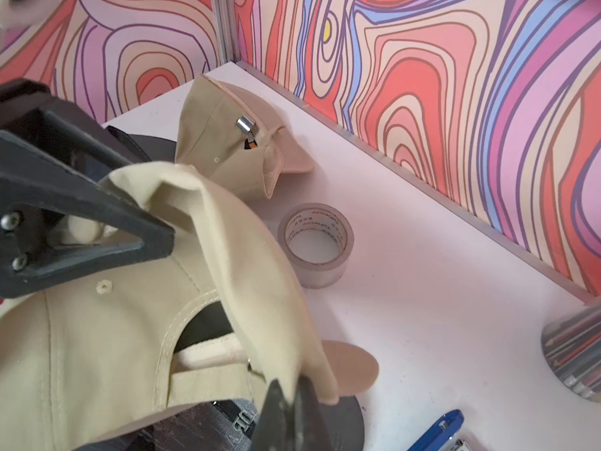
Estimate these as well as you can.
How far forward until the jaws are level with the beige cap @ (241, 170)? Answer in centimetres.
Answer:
approx. 32.2 cm
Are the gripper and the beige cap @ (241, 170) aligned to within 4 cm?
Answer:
no
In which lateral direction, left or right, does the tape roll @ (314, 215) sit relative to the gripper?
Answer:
right
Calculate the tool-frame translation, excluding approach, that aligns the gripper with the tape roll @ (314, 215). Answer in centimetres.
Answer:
right 2.5 cm, down 11.5 cm
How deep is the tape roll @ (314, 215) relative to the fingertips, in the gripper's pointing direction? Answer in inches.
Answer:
approx. 13.3 in
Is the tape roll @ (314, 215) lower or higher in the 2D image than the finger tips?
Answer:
higher
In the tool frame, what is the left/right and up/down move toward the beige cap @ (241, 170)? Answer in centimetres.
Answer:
left 7.1 cm, down 4.7 cm
